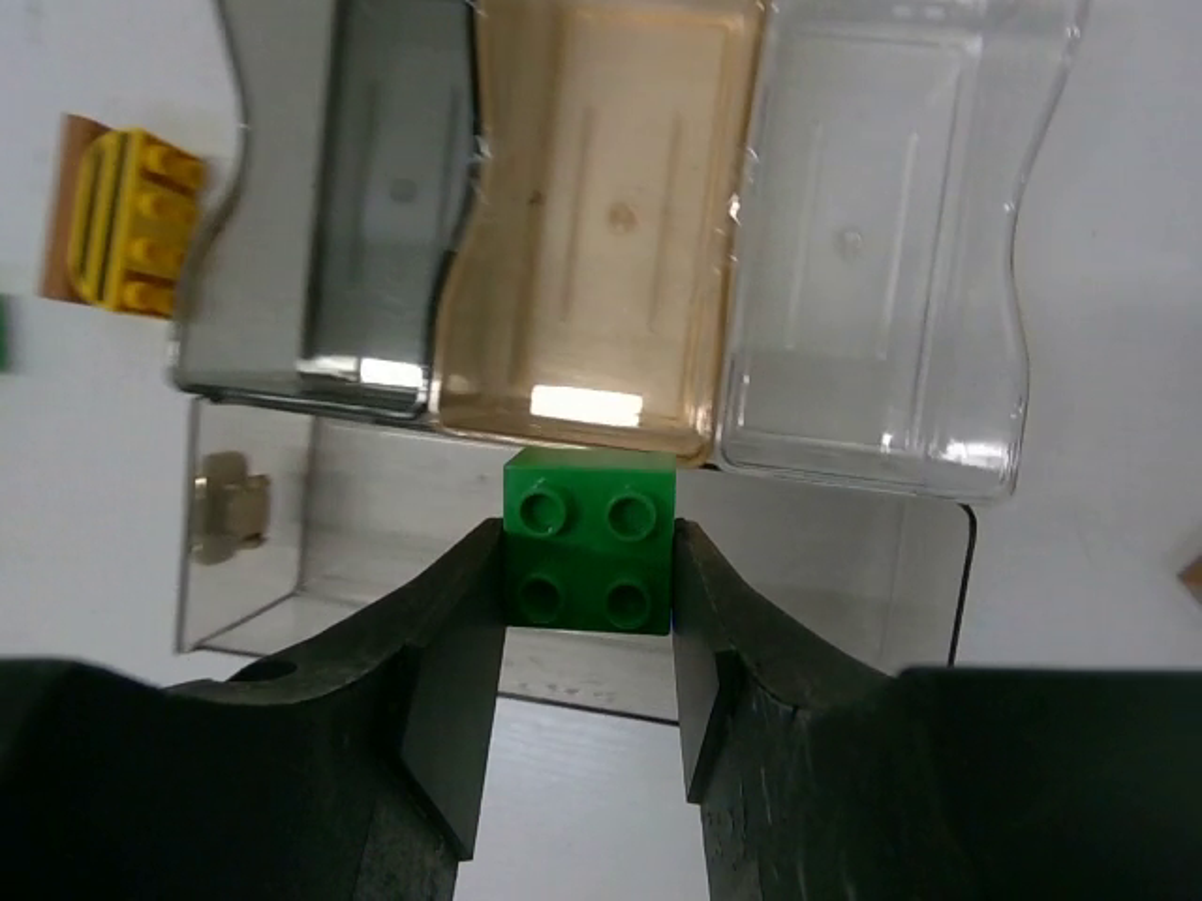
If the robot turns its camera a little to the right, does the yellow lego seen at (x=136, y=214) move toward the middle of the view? No.
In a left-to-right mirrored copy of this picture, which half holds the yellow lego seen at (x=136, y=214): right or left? Right.
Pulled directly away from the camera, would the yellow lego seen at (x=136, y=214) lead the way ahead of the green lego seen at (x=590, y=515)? Yes.
